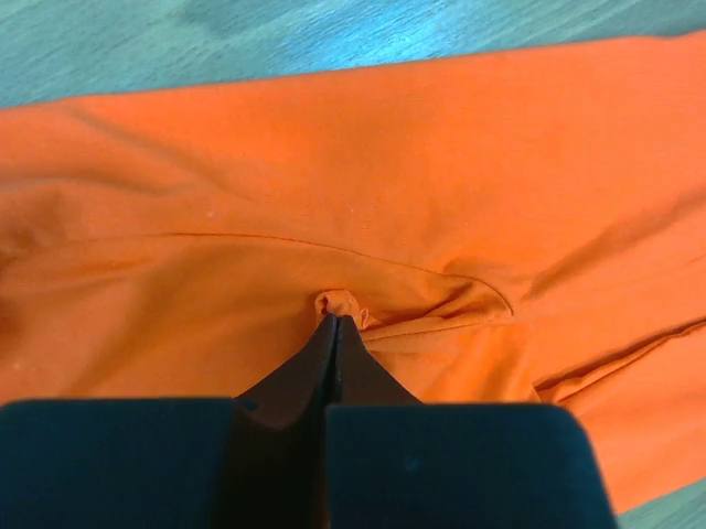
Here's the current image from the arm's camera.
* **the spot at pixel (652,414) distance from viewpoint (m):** 0.206
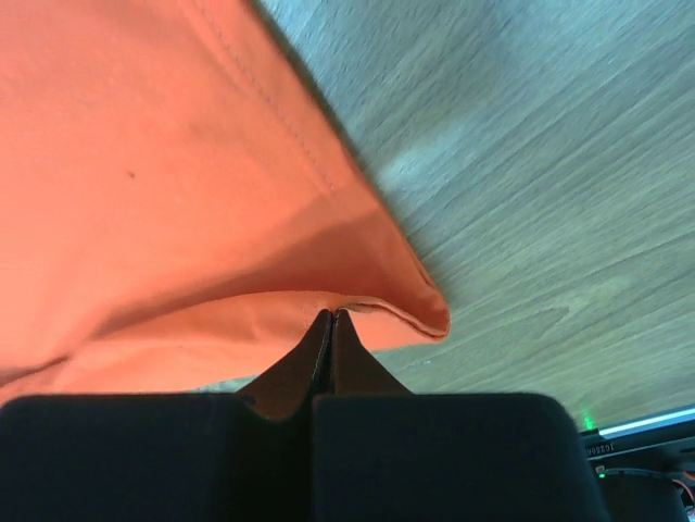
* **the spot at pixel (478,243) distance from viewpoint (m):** 0.180
